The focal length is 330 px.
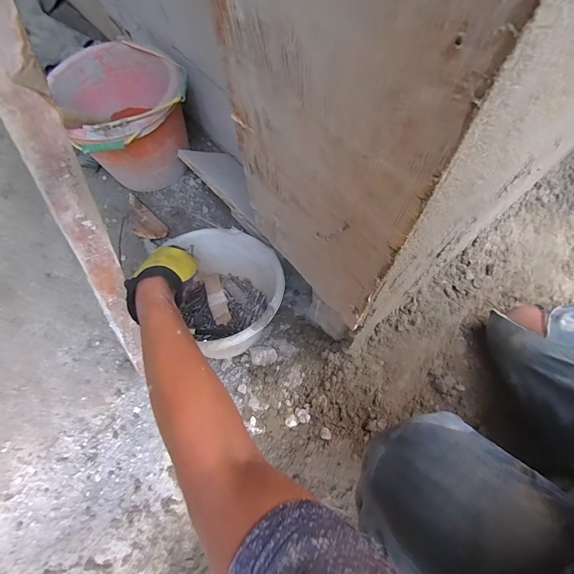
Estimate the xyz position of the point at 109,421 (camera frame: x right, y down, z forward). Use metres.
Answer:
(-0.335, 0.254, 0.621)

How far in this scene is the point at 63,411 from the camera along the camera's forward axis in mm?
634

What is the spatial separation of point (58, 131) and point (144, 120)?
1.431 ft

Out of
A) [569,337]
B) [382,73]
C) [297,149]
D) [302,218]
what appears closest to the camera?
[382,73]

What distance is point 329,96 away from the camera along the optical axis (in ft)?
0.713

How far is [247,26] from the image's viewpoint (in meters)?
0.239

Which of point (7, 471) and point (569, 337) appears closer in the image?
point (569, 337)

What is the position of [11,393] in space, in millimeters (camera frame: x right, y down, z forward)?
(-546, 211, 652)

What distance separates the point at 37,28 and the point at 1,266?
35.47 inches

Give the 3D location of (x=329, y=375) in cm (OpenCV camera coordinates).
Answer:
(7.9, 16.5, 61.2)

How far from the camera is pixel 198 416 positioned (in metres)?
0.282

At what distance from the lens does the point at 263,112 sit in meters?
0.295

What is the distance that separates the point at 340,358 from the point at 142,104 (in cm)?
78.3

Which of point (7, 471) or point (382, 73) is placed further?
point (7, 471)

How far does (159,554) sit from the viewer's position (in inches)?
20.34

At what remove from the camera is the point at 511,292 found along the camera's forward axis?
2.331ft

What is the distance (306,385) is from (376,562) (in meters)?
0.430

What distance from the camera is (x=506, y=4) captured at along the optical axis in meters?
0.116

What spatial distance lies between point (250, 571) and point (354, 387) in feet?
1.435

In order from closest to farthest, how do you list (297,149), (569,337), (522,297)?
(297,149) → (569,337) → (522,297)

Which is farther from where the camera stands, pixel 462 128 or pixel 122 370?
pixel 122 370

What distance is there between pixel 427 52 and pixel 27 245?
944mm

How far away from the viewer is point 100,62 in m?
0.748
